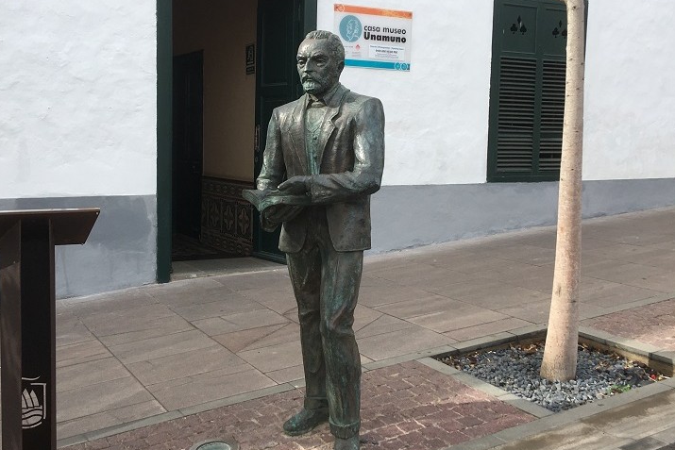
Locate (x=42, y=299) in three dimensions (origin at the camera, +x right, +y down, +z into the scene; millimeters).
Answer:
(-1282, 323, 3457)

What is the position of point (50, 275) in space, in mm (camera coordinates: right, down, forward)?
(-1241, 216, 3449)

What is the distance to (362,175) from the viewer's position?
387cm

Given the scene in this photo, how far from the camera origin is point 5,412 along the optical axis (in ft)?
11.5

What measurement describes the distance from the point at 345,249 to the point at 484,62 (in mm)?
7113

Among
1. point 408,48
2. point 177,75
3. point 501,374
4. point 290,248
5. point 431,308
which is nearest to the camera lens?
point 290,248

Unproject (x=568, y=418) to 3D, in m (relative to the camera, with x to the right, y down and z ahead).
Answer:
(1.37, 1.15, 4.81)

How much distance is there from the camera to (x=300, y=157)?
4.09 meters

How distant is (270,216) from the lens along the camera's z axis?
13.1ft

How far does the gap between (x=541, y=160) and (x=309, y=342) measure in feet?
24.7

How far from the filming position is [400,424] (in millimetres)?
4702

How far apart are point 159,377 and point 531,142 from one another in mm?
7047

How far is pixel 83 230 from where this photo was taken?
3.59m

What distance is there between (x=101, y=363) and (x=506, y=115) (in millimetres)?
6799

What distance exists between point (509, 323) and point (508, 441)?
245 cm

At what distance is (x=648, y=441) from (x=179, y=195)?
9.71 meters

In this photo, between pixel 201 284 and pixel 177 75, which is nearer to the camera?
pixel 201 284

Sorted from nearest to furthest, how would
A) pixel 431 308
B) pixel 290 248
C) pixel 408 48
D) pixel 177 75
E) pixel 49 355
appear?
pixel 49 355, pixel 290 248, pixel 431 308, pixel 408 48, pixel 177 75

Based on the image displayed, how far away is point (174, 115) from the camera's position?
520 inches

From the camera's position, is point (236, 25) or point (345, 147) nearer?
point (345, 147)

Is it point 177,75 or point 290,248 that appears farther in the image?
point 177,75

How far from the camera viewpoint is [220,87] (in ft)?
37.2

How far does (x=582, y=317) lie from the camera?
22.7ft
